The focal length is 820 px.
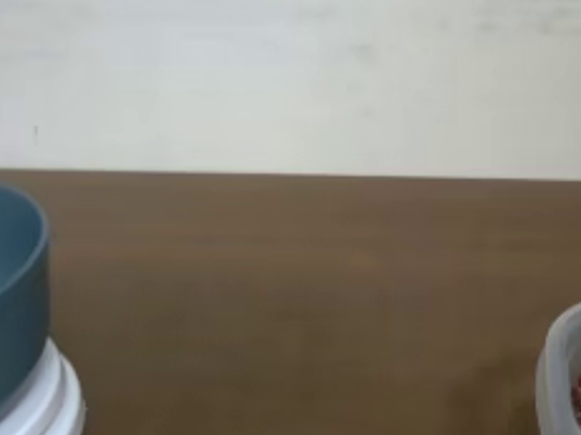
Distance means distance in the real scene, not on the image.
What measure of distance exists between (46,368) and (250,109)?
0.32 meters

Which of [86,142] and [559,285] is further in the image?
[86,142]

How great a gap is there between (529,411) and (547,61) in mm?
295

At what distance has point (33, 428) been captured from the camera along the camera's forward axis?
346 millimetres

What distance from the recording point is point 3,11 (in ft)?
2.15

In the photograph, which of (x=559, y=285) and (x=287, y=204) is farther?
(x=287, y=204)

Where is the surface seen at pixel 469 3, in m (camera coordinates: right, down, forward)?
(0.127, -0.150, 0.568)

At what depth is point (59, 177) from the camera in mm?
685

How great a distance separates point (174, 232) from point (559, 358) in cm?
34.3

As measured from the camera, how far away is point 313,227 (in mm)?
568

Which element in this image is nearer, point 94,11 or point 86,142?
point 94,11

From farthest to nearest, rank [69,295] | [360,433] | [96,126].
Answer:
[96,126], [69,295], [360,433]

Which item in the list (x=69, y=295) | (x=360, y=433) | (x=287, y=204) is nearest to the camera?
(x=360, y=433)

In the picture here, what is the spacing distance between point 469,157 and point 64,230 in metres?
0.30

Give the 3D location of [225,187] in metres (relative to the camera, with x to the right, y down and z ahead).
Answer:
(-0.047, -0.023, 0.644)

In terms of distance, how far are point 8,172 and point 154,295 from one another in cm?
26.1

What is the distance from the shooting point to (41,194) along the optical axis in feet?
2.15

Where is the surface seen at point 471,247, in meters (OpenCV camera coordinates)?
(0.119, 0.020, 0.522)

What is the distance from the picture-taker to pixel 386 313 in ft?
1.52

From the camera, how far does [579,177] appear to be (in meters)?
0.60

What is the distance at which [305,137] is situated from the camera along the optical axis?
641 mm

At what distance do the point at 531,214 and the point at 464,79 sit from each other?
0.11 m

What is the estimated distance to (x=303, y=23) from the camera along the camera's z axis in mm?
603
